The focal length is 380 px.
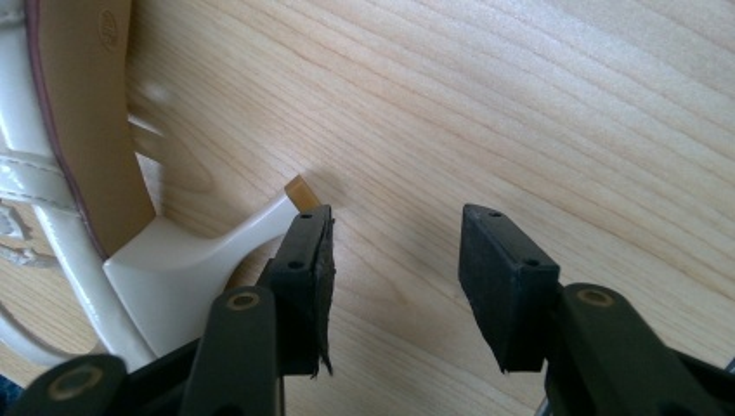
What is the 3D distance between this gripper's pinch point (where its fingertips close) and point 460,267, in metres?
0.028

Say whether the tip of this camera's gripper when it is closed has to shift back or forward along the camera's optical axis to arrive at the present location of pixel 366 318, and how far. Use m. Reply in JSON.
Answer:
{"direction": "forward", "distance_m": 0.024}

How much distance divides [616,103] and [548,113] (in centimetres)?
2.1

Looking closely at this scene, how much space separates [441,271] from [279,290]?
73 millimetres

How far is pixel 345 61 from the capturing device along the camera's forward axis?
0.411 feet

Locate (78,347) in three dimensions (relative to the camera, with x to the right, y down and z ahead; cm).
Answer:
(-11.7, 5.7, 15.2)

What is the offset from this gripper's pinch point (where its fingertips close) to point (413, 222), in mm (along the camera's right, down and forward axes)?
(7, -1, 18)

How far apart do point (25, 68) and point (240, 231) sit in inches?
2.45

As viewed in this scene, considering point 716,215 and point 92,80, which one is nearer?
point 92,80

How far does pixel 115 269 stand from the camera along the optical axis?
9.3 centimetres

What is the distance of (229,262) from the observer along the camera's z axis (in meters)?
0.116

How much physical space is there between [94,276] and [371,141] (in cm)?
8.7

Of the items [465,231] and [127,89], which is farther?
[127,89]

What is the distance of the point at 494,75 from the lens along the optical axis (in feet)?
0.395

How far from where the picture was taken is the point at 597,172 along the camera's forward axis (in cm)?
12.1

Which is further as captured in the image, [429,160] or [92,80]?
[429,160]

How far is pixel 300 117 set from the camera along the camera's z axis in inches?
5.10

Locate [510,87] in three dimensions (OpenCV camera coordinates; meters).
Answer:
(0.046, -0.039, 0.120)

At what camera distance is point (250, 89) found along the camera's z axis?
0.130 m

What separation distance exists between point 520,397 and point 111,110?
16.0 cm

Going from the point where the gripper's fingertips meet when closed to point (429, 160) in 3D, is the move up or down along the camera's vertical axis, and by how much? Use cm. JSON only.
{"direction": "up", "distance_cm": 2.2}

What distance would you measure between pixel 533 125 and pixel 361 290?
0.080 metres

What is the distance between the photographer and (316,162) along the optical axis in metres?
0.131

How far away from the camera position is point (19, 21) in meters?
0.076

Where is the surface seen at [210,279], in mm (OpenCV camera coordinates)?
(-47, 22, 113)
